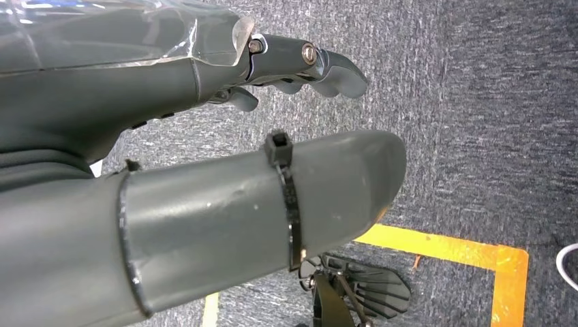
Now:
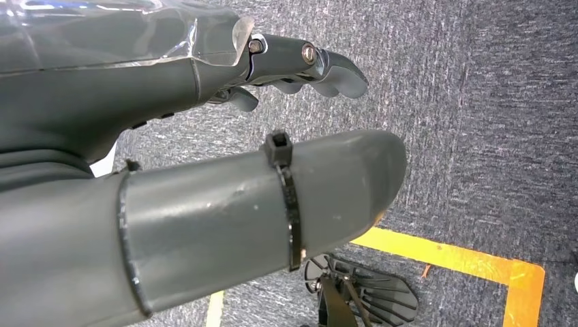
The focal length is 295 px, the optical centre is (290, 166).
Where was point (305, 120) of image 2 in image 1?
[292, 121]
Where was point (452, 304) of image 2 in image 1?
[443, 293]
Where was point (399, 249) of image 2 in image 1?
[389, 242]
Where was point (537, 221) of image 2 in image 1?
[518, 206]
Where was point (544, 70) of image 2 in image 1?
[517, 62]
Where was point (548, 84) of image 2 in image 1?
[521, 76]
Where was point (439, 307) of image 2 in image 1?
[431, 296]
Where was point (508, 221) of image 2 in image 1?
[491, 208]
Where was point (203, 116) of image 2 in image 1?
[191, 121]
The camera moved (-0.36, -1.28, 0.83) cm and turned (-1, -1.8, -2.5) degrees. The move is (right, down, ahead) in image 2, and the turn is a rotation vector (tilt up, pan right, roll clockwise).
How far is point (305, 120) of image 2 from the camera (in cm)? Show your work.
Match in image 1: (292, 121)
Lens distortion: small
Corrected for the turn = (292, 121) rotated by (1, 1.8, 2.5) degrees = (303, 116)
Shift in y = 116 - 120 = -4 px, too small to triangulate
Depth ≈ 73.8 cm
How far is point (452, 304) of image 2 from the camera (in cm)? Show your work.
Match in image 1: (443, 293)
Lens distortion: small
Corrected for the turn = (443, 293) rotated by (1, 1.8, 2.5) degrees = (448, 296)
Shift in y = 296 - 304 = -8 px, too small to triangulate
Depth ≈ 55.5 cm
